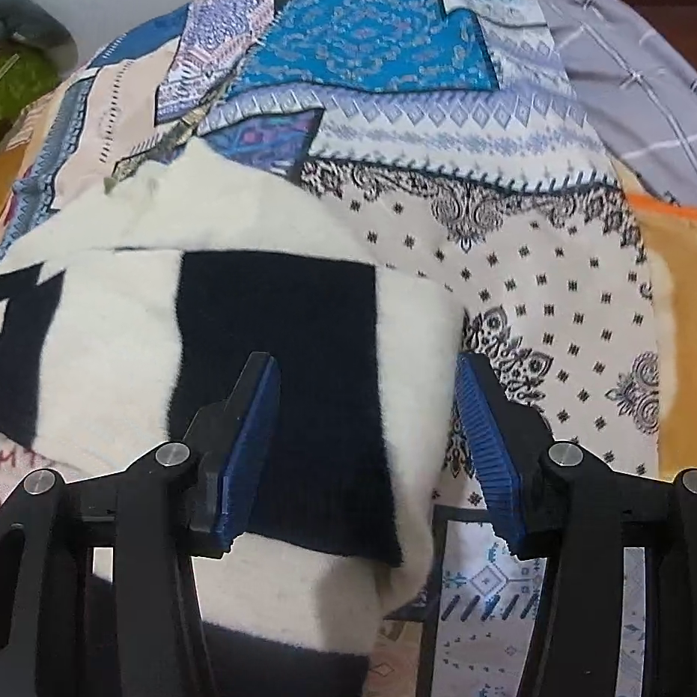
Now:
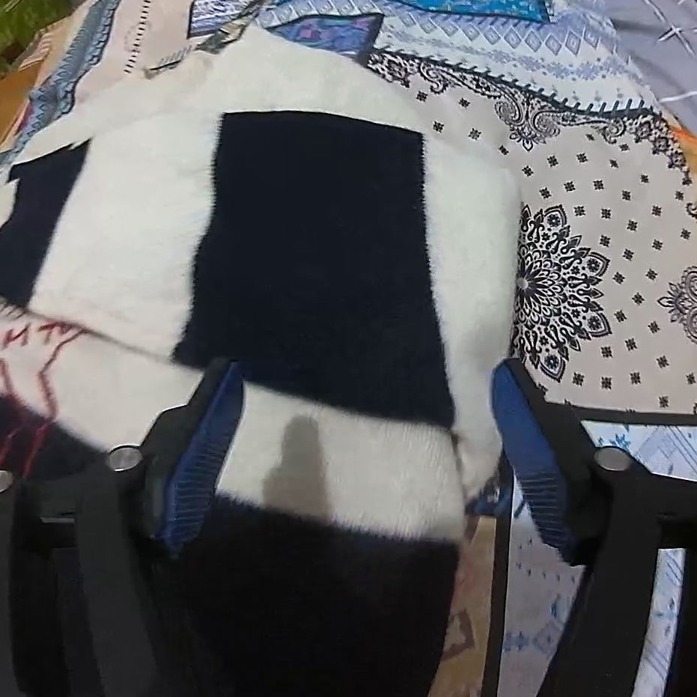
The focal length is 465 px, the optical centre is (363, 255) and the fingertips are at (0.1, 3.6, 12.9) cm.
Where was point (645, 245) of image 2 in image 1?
[593, 337]
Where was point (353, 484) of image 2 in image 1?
[293, 610]
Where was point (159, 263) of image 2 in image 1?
[136, 410]
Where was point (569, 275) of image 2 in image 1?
[509, 379]
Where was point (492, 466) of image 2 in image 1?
[414, 586]
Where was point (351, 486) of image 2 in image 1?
[291, 611]
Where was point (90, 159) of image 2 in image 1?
[64, 292]
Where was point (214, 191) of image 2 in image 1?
[180, 335]
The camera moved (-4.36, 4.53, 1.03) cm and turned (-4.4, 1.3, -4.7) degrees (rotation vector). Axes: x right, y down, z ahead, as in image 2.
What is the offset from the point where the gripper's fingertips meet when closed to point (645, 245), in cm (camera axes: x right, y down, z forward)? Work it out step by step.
Match in image 1: (593, 337)
Lens distortion: too large to triangulate
Depth ≈ 24.0 cm
Right of the camera ≈ 16.8 cm
Down from the camera ≈ -0.6 cm
From the fingertips = (right, down, depth) − fingertips = (16.8, -0.6, 24.0) − (0.1, 3.6, 12.9) = (16.7, -4.2, 11.1) cm
Between the fingers? no
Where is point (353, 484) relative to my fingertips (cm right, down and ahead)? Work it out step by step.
Match in image 1: (293, 610)
Lens distortion: too large to triangulate
Depth ≈ 13.6 cm
Right of the camera ≈ -0.3 cm
Down from the camera ≈ 7.4 cm
From the fingertips = (right, down, depth) − fingertips = (-0.3, 7.4, 13.6) − (0.1, 3.6, 12.9) = (-0.4, 3.8, 0.7) cm
Between the fingers? no
